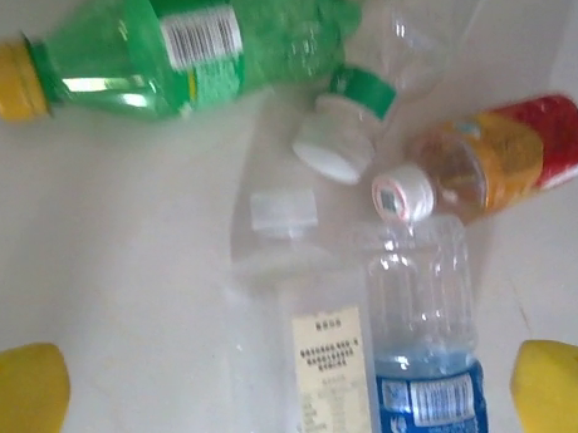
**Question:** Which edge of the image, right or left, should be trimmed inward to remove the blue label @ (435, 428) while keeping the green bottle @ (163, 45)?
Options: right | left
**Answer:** right

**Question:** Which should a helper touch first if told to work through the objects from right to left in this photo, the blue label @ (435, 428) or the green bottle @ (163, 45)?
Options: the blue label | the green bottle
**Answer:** the blue label

